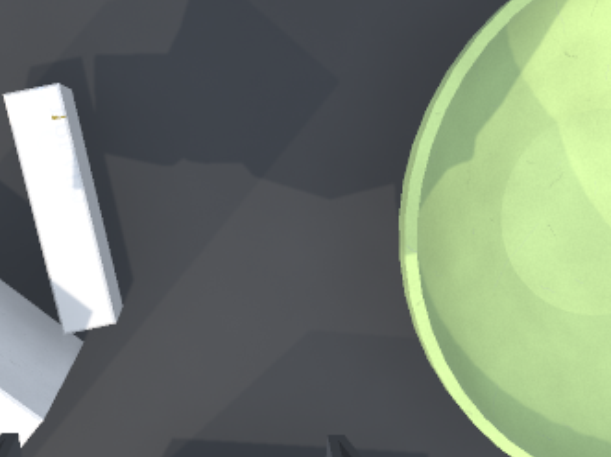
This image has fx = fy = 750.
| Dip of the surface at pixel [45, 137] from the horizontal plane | 0 deg |
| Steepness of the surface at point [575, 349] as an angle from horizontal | 27 deg |
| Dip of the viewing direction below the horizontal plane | 79 deg |
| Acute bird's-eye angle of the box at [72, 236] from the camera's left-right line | 79 deg |
